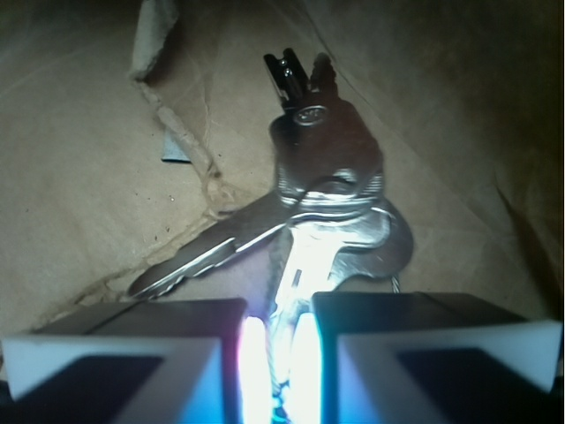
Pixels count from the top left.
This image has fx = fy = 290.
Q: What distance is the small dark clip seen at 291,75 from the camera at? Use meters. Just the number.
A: 0.086
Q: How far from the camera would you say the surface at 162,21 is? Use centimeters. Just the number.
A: 6.5
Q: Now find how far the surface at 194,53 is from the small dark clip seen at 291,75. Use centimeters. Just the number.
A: 2.9
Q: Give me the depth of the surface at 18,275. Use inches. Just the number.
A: 2.5
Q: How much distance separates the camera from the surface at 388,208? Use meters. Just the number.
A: 0.080
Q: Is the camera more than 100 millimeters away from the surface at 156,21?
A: no
